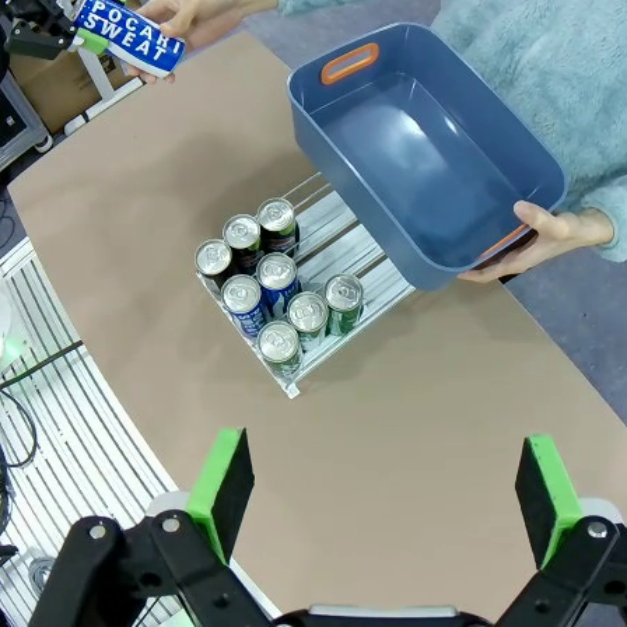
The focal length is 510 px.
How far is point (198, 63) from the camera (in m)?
0.904
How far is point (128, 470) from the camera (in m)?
0.786
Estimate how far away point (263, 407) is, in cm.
71.9
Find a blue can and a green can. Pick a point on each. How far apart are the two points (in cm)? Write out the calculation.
Blue can: pixel (136, 39), depth ≈ 42.3 cm
Green can: pixel (276, 340), depth ≈ 60.7 cm
Offset in the image plane ≈ 33.6 cm
Depth offset = 60.7 - 42.3 = 18.4 cm
Distance = √(offset in the image plane² + depth offset²) = √(33.6² + 18.4²) = 38.3 cm
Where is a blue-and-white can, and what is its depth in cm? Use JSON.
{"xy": [242, 297], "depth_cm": 61.9}
